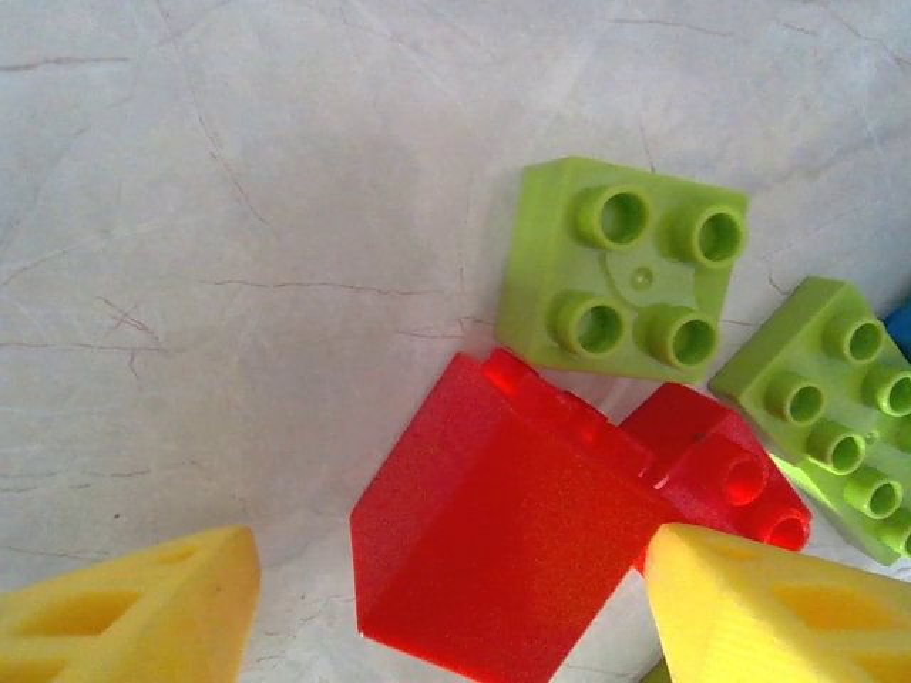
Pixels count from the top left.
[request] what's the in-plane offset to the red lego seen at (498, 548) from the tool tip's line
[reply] 0.7 centimetres to the right, 1.0 centimetres up.
